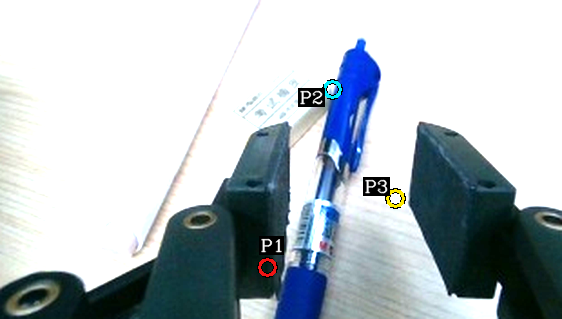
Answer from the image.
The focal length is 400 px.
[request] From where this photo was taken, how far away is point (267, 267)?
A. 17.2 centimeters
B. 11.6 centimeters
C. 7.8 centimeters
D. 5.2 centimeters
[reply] C
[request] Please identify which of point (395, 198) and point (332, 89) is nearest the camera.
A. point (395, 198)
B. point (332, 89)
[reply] A
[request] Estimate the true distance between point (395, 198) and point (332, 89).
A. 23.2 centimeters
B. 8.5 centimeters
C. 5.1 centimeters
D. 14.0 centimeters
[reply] C
